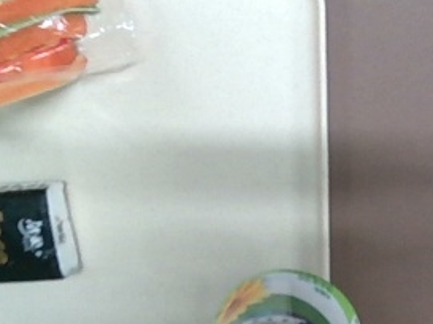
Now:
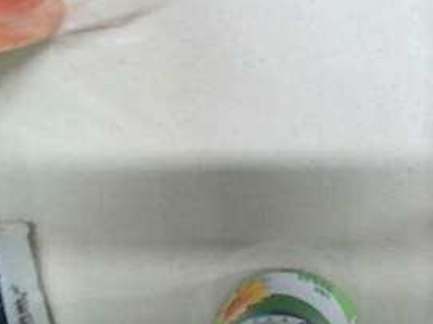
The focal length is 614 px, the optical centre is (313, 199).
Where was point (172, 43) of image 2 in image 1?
[147, 82]
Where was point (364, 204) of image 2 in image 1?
[256, 177]
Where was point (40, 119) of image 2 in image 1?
[71, 122]
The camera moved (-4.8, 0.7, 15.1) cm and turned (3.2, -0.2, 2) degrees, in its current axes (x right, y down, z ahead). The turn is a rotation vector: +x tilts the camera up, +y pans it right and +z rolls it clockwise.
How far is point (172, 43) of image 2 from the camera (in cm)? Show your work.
In image 1: (147, 82)
Lens distortion: small
Without the rotation = (147, 82) rotated by (-3.2, 0.2, -2) degrees = (147, 123)
Shift in y = 123 − 43 = 80 px
Pixels from centre = 123 − 199 = -76 px
Depth = (focal length × move down − pixels from centre × move ahead) / shift = (614 × 0.7 − (-76) × 15.1) / 80 = (429.8 − (-1147.6)) / 80 = 1577.4 / 80 = 19.7 cm
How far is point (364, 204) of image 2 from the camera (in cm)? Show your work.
In image 1: (256, 177)
Lens distortion: small
Without the rotation = (256, 177) rotated by (-3.2, 0.2, -2) degrees = (258, 213)
Shift in x = 258 − 364 = -106 px
Pixels from centre = 258 − 313 = -55 px
Depth = (focal length × move right − pixels from centre × move ahead) / shift = (614 × (-4.8) − (-55) × 15.1) / (-106) = (-2947.2 − (-830.5)) / (-106) = -2116.7 / (-106) = 20.0 cm
